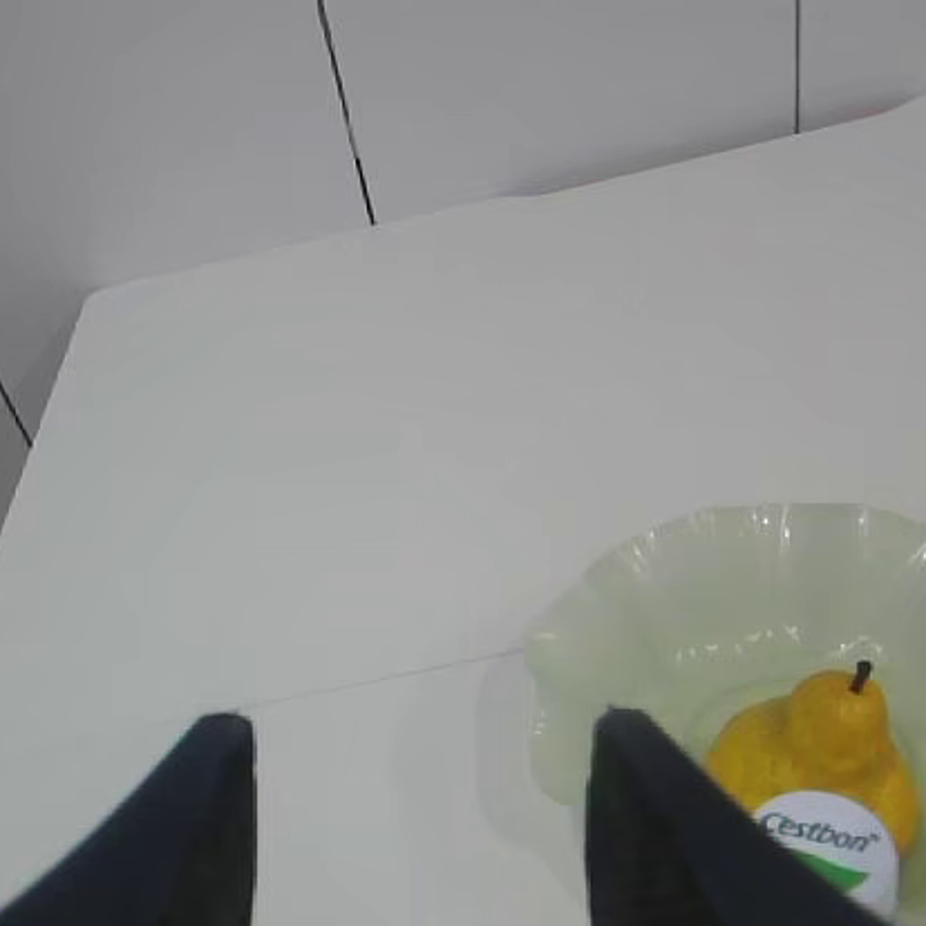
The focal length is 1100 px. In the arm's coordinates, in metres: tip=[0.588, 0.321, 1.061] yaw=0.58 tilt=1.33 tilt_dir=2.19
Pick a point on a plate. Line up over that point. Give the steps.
Plate: at (690, 607)
Spot straight below the gripper: below the picture
Gap right in the picture ≈ 0.090 m
Gap up in the picture ≈ 0.315 m
Picture right, in the arm's axes = (cos(yaw), sin(yaw)) = (cos(0.58), sin(0.58)) = (0.836, 0.548)
Picture up, in the arm's axes = (-sin(yaw), cos(yaw)) = (-0.548, 0.836)
Move = gap right × picture right + gap up × picture up = 0.090 × (0.836, 0.548) + 0.315 × (-0.548, 0.836) = (-0.097, 0.313) m
Target = tip + move = (0.588, 0.321) + (-0.097, 0.313) = (0.491, 0.634) m
Distance to move = √((-0.097)² + 0.313²) = 0.328 m
Lined up already (within 0.02 m)? 0.328 ≥ 0.02, so no
